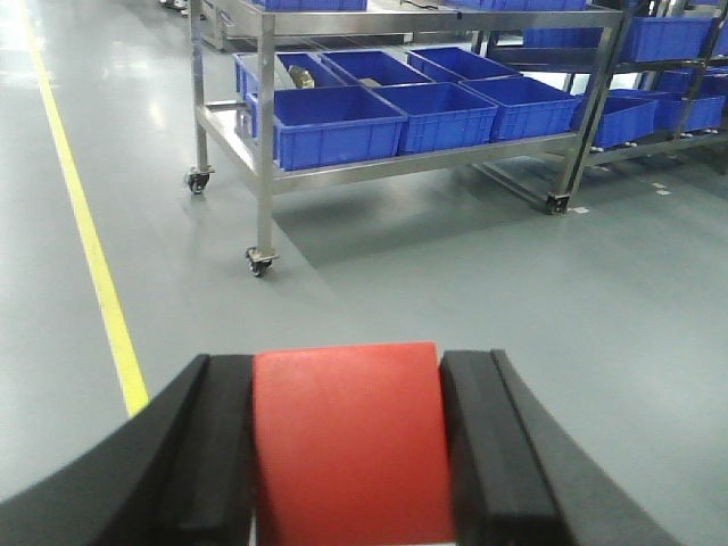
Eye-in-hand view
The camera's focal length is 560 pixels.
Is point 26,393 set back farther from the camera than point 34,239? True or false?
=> false
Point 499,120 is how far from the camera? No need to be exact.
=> roughly 7 ft
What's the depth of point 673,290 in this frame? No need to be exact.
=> roughly 7 ft
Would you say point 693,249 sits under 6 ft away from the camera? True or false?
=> false
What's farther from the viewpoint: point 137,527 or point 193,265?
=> point 193,265
